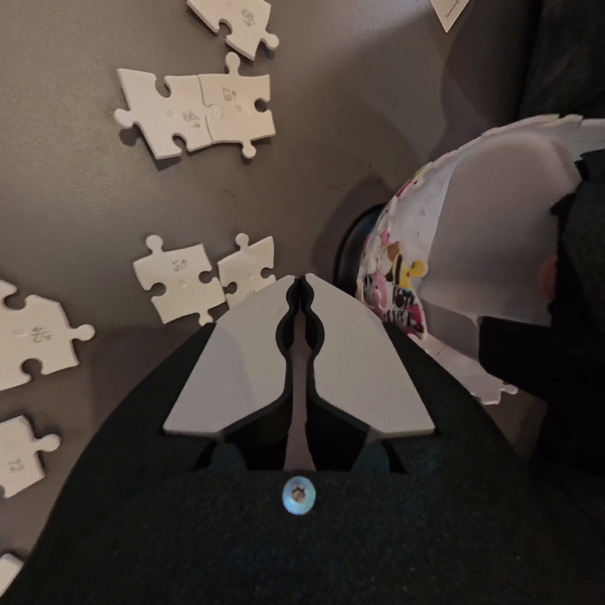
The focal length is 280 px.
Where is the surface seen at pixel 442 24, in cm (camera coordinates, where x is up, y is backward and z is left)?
(17.5, -17.5, -8.8)

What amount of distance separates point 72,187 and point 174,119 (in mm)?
44

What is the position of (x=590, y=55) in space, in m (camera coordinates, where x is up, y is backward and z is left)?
(0.155, -0.175, -0.181)

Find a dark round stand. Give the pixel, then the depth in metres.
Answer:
[349,250], 0.159 metres

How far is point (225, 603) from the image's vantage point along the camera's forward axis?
0.039 metres

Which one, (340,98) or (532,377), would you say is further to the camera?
(340,98)

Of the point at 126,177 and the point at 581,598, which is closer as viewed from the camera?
the point at 581,598

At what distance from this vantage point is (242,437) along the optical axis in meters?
0.066

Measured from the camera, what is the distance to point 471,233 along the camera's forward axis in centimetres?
7.6

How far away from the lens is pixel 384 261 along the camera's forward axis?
104mm

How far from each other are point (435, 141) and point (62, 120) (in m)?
0.199

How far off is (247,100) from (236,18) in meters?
0.030

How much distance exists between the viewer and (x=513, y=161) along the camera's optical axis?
0.066 meters

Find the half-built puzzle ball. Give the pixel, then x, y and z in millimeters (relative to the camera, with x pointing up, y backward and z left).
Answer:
[396, 290], at (4, -99, -33)

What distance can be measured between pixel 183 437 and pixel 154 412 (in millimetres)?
11

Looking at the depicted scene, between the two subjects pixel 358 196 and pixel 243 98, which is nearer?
pixel 243 98

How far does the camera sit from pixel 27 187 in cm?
9.1

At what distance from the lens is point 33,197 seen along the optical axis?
3.61 inches

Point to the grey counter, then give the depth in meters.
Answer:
(58, 144), 0.093 meters

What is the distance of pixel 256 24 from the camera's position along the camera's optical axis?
0.117 metres
